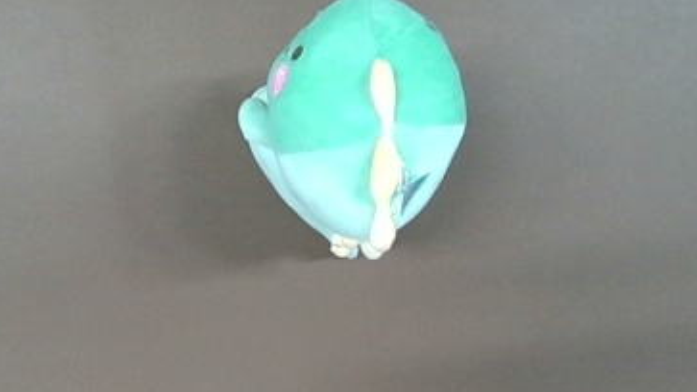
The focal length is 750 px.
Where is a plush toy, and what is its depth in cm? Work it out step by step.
Pixel: (354, 125)
Edges: (283, 53), (438, 186)
Span in pixels = sqrt((438 - 283)**2 + (186 - 53)**2) = 204 px
Real span ~ 10.6 cm
Depth = focal length * real span / span in pixels = 750 * 10.6 / 204 = 39.0 cm
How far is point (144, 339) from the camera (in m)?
0.571
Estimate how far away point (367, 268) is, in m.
0.559
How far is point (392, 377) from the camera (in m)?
0.576
